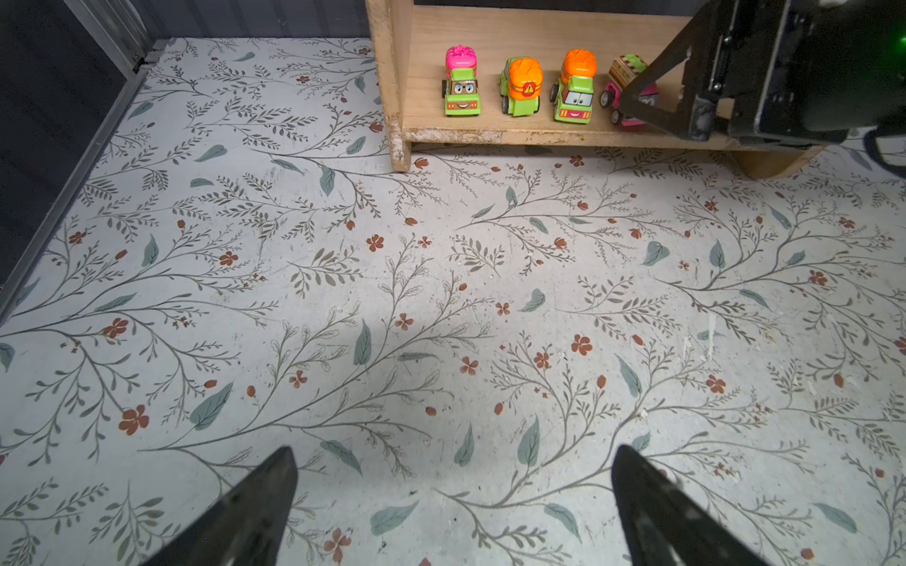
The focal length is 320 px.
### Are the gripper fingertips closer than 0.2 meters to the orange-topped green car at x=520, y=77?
no

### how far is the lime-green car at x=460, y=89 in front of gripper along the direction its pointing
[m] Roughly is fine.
0.23

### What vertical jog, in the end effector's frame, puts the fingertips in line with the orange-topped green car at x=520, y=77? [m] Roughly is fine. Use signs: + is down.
-0.11

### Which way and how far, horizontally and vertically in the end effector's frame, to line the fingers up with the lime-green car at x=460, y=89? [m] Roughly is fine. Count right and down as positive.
0.01, -0.10

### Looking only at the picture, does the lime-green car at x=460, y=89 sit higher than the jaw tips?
yes

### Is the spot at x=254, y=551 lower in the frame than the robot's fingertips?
yes

